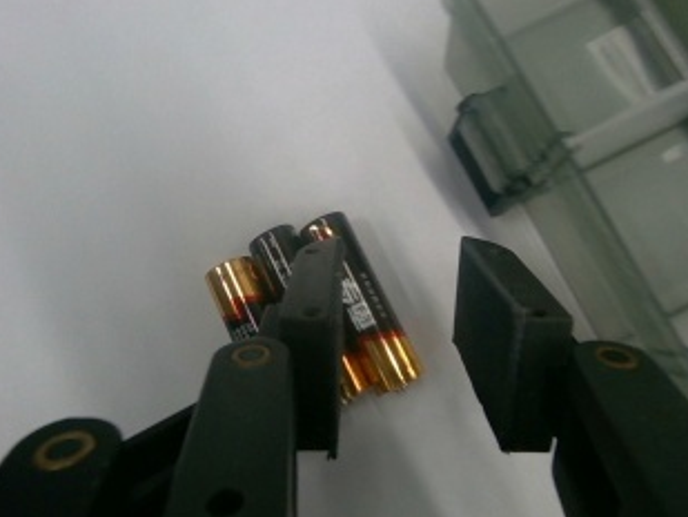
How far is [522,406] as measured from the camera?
74mm

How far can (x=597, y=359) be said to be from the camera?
6.7 centimetres

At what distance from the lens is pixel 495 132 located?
0.110 meters

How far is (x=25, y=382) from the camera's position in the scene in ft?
0.478

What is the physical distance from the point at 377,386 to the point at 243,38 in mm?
115

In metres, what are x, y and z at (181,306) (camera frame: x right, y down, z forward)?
(-0.048, 0.014, 0.144)

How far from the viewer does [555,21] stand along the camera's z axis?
14.3 centimetres

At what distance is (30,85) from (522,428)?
0.579 feet

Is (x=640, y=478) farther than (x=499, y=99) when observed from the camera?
No

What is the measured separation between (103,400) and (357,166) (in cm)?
10.1

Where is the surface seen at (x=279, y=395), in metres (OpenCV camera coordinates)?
(-0.008, 0.017, 0.062)

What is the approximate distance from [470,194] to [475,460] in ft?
0.242

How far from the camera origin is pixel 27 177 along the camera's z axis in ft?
0.509

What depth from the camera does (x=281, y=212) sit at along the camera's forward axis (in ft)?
0.477

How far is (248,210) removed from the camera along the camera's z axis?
0.146 metres

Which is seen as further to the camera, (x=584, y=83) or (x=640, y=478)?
(x=584, y=83)

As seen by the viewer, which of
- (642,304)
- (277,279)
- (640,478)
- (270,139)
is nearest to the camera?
(640,478)
